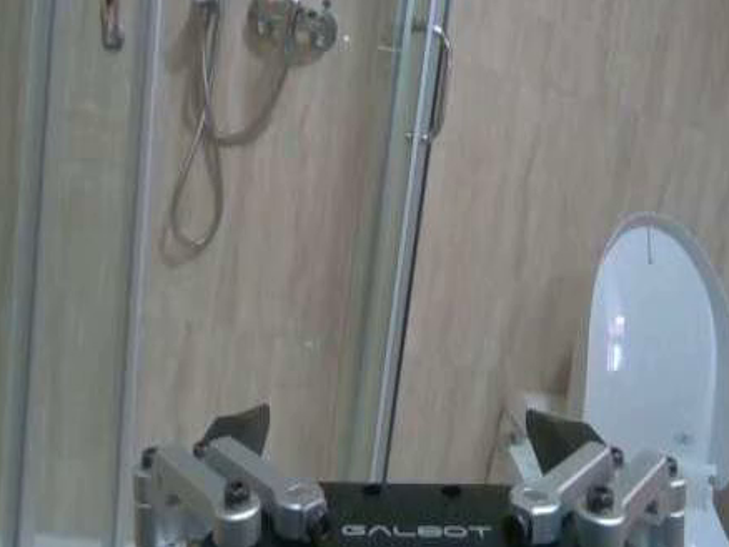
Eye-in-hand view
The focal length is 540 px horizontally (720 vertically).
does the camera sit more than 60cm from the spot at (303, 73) yep
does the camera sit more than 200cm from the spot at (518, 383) nope
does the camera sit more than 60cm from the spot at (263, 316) yep
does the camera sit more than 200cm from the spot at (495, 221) nope
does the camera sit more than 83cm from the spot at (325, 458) yep
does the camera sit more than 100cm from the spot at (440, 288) yep
